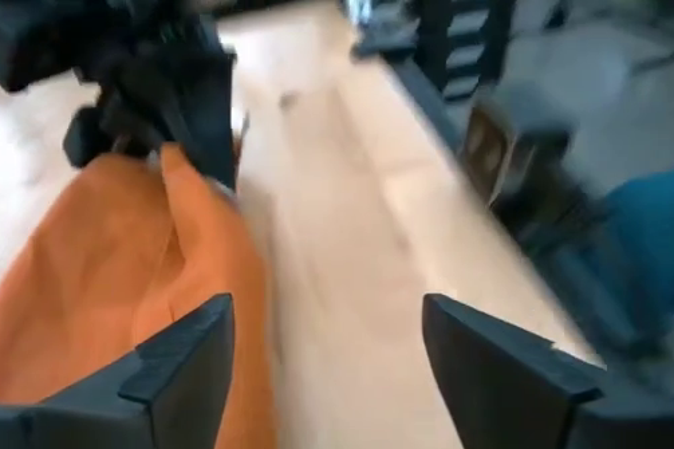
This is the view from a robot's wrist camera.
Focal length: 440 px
Moving straight along its axis, the tool tip reaches the level of the cloth @ [141, 247] after 131 mm.
With respect to the fingers, the cloth @ [141, 247] is located on the left.
